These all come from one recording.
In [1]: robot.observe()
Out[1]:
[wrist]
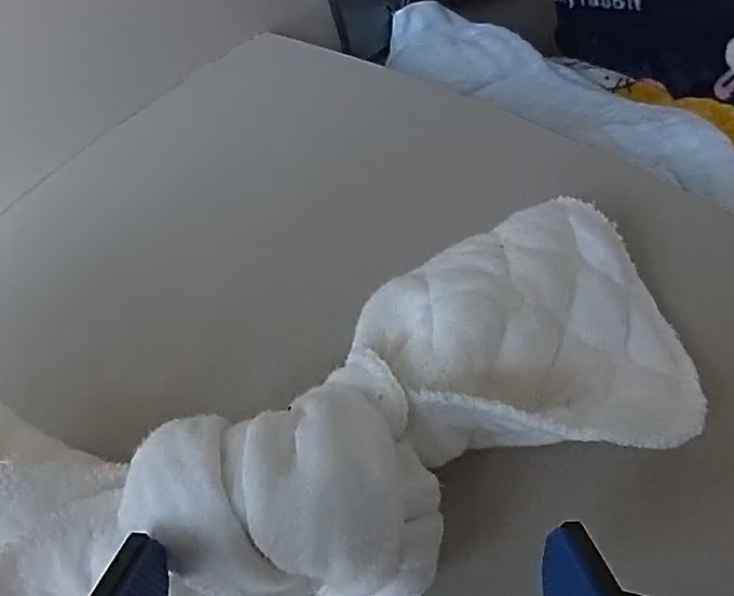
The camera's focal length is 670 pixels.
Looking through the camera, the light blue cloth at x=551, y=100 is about 34.2 centimeters away.
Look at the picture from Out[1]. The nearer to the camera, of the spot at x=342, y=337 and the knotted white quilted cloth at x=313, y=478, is the knotted white quilted cloth at x=313, y=478.
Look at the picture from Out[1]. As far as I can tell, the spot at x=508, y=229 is 17.2 centimeters from the camera.
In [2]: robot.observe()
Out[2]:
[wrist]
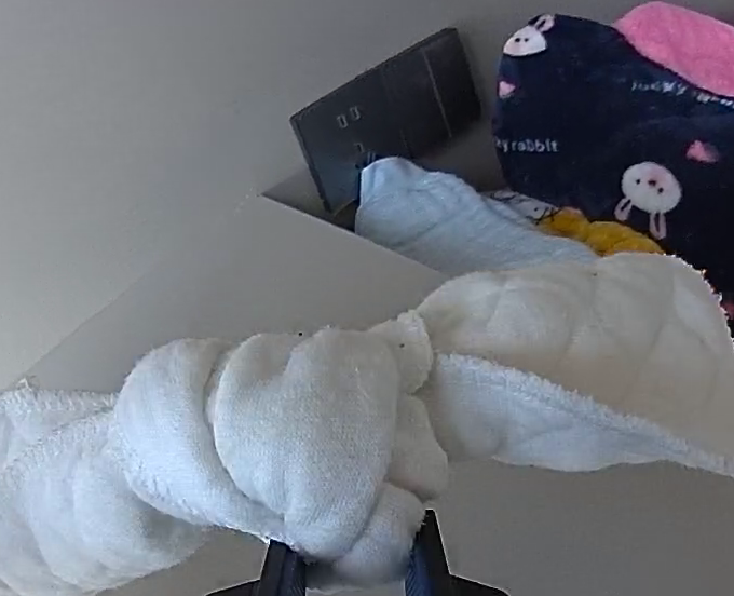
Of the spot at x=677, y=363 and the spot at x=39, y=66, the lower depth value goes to the spot at x=677, y=363.
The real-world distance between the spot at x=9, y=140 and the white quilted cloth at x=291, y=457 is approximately 33.5 centimeters.
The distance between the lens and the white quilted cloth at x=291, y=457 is 9.5 centimeters.
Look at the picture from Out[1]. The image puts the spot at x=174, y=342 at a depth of 20.4 centimeters.
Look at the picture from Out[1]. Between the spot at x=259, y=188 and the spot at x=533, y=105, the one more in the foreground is the spot at x=259, y=188.
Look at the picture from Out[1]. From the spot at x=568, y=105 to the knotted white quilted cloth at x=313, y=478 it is 27.5 centimeters.
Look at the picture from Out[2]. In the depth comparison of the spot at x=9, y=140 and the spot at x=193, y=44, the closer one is the spot at x=9, y=140.
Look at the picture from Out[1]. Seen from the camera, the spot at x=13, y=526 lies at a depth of 12.5 centimeters.
